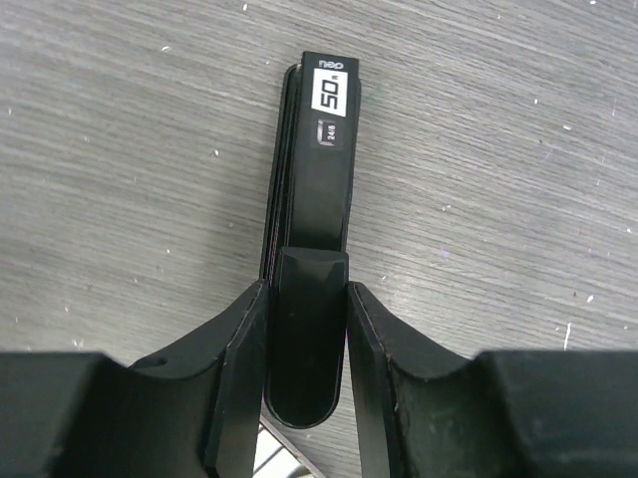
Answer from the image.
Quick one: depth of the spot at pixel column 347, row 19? about 7.5 inches
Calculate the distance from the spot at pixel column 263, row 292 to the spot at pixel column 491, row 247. about 5.1 inches
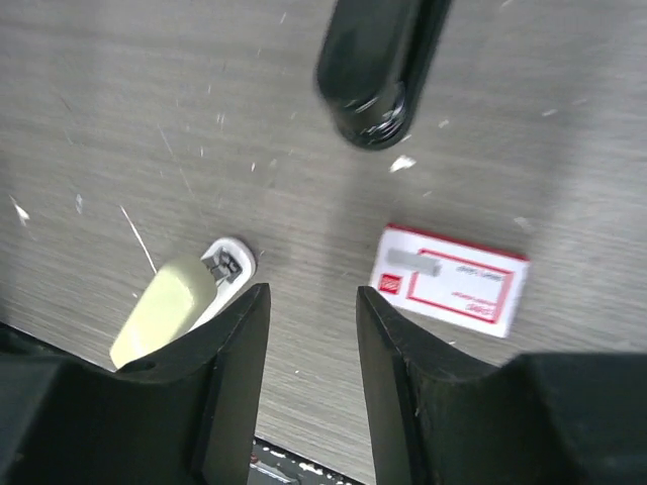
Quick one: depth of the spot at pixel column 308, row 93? about 8.2 inches
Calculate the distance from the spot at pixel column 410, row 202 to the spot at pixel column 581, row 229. about 3.1 inches
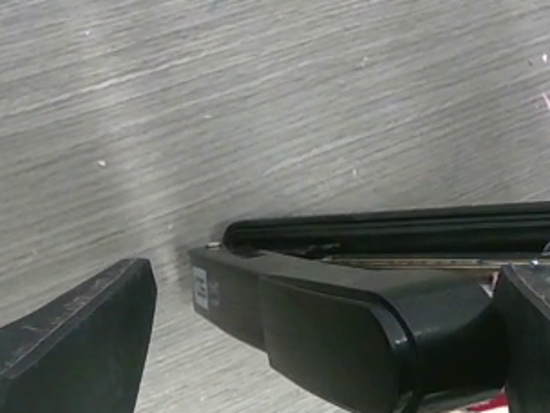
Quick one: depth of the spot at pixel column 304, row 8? about 11.7 inches
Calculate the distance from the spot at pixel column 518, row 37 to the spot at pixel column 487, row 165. about 2.5 inches
